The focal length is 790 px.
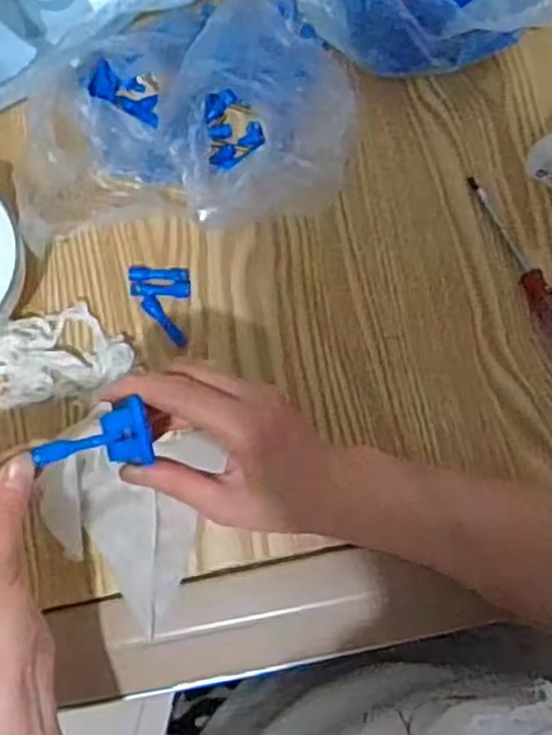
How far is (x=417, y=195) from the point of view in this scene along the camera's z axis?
0.507 meters

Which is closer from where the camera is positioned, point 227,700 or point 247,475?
point 247,475

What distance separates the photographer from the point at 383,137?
51.2cm

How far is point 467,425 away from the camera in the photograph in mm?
483

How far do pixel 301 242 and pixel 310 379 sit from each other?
9.0cm

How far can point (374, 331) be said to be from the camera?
1.624 feet

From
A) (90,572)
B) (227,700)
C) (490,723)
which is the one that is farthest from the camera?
(227,700)

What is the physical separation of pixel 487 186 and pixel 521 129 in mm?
49

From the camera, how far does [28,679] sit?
373mm

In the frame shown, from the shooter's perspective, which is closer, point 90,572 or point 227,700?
point 90,572

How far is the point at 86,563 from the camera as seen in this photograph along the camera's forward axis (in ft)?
1.567

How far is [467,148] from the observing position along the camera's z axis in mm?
508

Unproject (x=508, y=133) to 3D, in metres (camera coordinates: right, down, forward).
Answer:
(0.155, -0.157, 0.511)

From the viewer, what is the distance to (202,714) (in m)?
0.616

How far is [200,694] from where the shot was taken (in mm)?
631

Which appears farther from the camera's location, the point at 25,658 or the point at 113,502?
the point at 113,502

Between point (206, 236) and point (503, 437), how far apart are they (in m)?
0.227

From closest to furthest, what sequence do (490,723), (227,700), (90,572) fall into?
(490,723) < (90,572) < (227,700)

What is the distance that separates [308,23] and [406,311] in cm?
19.8

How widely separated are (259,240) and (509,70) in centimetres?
20.8

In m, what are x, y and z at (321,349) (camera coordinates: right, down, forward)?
(0.029, -0.012, 0.492)

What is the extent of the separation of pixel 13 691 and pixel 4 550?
61 mm

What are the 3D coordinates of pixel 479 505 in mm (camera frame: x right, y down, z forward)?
(120, 81, 465)
